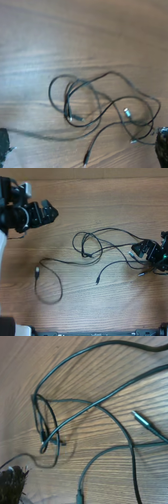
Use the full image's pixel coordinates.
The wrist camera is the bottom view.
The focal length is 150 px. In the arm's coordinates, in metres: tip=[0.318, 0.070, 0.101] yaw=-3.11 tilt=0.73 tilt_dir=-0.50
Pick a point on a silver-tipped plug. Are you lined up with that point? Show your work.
Silver-tipped plug: at (142, 420)
Spot straight below the gripper: (157, 442)
Error right in the image ≈ -0.019 m
Error up in the image ≈ 0.026 m
Image right, in the arm's axes = (cos(yaw), sin(yaw)) = (cos(-3.11), sin(-3.11)) = (-1.000, -0.032)
Image up, in the arm's axes = (-sin(yaw), cos(yaw)) = (0.032, -1.000)
Move = error right × image right + error up × image up = -0.019 × (-1.000, -0.032) + 0.026 × (0.032, -1.000) = (0.020, -0.025) m
New position = tip + move = (0.318, 0.070) + (0.020, -0.025) = (0.338, 0.045) m
Distance to move = √(0.020² + (-0.025)²) = 0.032 m
Lined up (within 0.02 m)? 0.032 ≥ 0.02, so no
